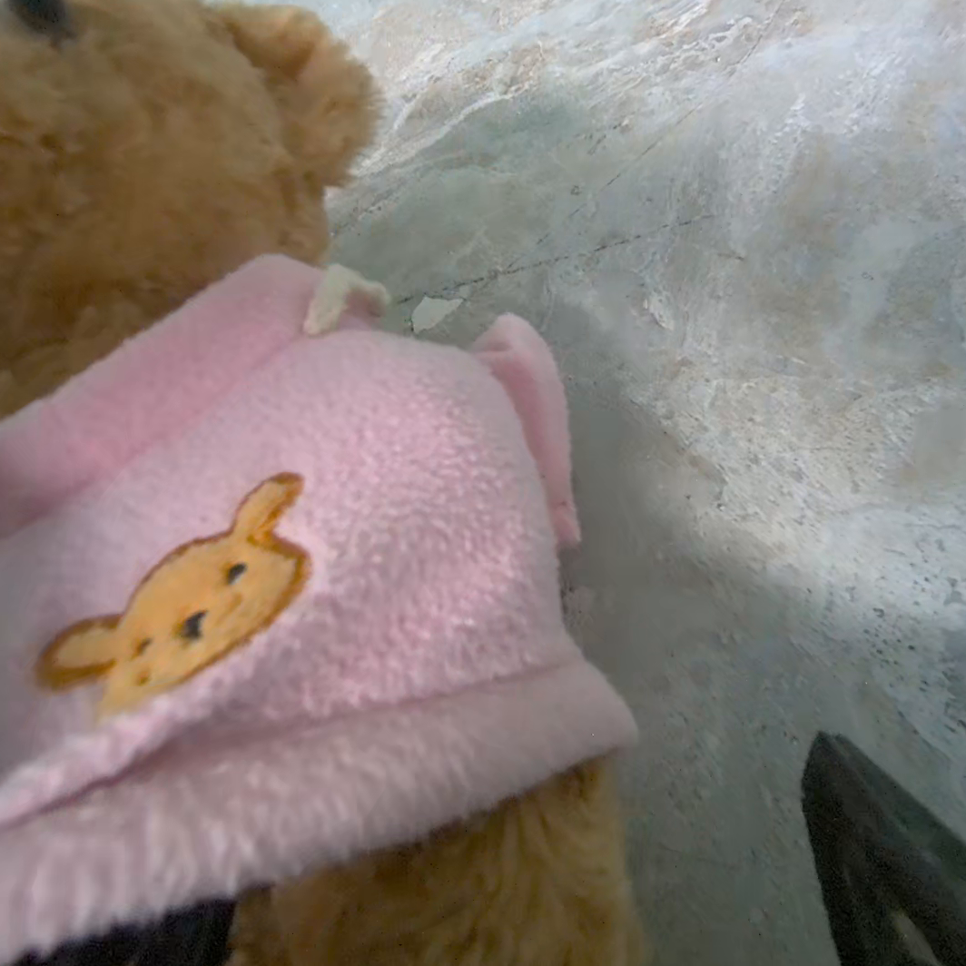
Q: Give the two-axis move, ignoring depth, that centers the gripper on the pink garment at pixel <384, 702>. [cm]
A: 1.7 centimetres to the left, 2.4 centimetres up.
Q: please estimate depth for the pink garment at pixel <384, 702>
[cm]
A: 7.7 centimetres.
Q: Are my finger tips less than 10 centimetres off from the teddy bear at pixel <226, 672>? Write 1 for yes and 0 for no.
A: 1
